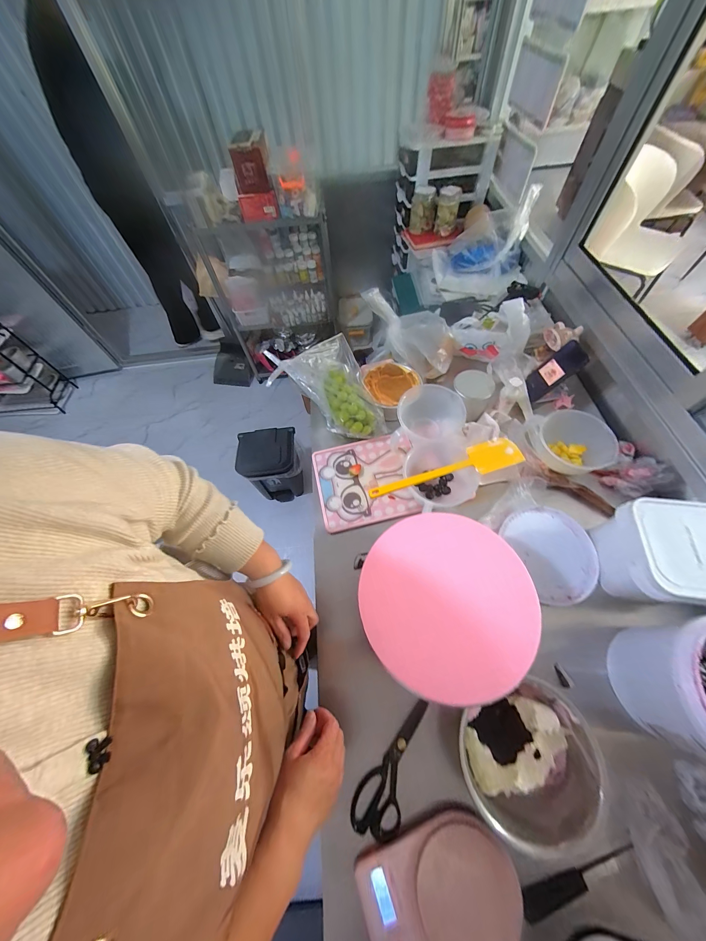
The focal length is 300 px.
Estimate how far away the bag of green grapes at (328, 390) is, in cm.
76.7
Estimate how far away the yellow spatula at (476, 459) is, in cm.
62.3
